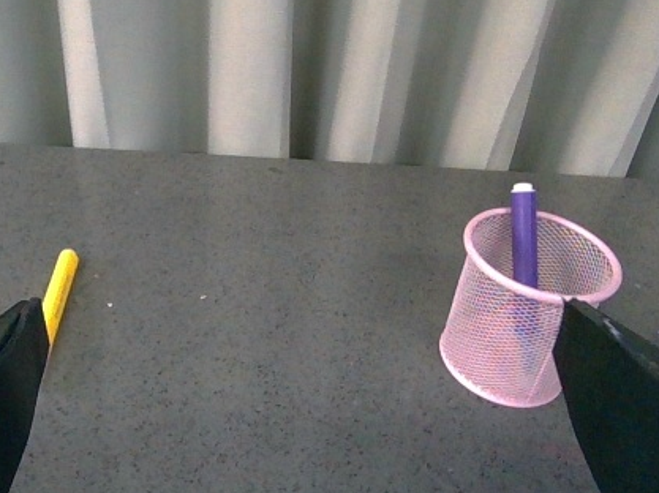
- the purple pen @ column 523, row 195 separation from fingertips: 13.5 in.
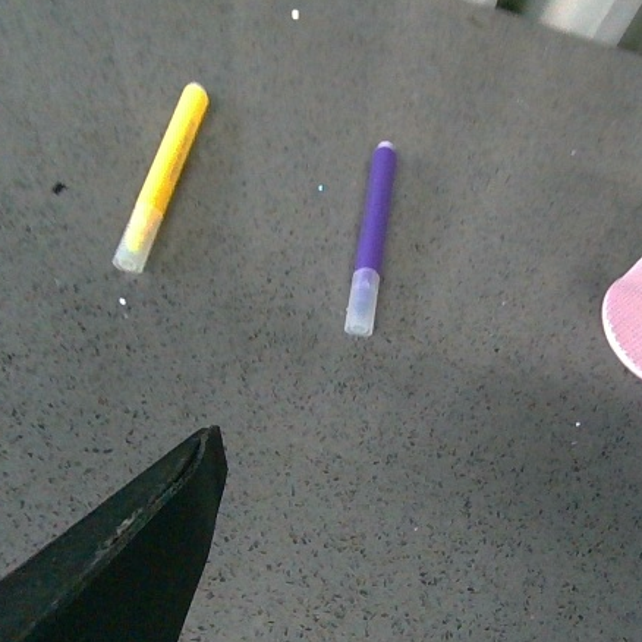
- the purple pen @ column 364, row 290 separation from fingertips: 8.9 in.
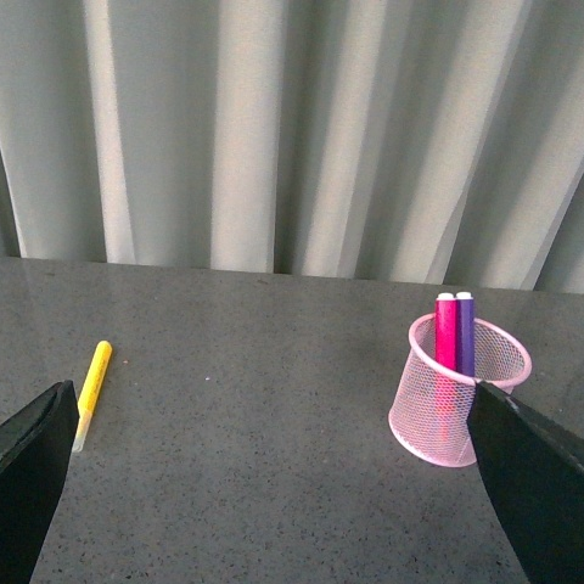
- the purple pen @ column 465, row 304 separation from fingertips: 12.9 in.
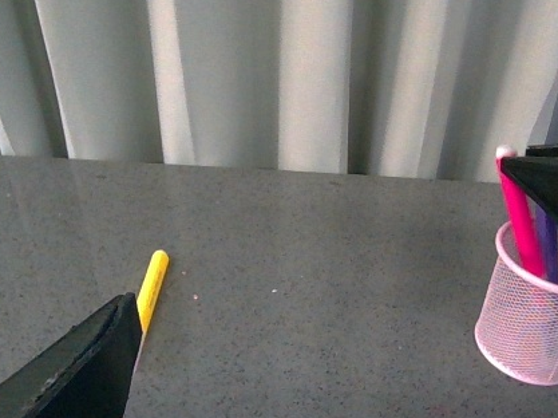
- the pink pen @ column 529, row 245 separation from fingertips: 12.3 in.
